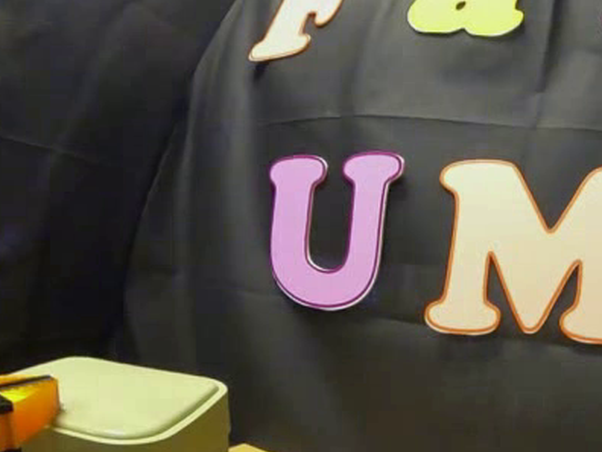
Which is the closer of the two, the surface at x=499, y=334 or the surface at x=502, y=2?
the surface at x=499, y=334
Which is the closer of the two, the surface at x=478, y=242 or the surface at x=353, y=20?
the surface at x=478, y=242
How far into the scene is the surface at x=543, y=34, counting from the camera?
769 millimeters
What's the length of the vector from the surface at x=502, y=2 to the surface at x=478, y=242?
545 millimeters
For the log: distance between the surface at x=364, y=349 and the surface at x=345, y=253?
185 millimeters
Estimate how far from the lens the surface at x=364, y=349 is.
802 millimeters
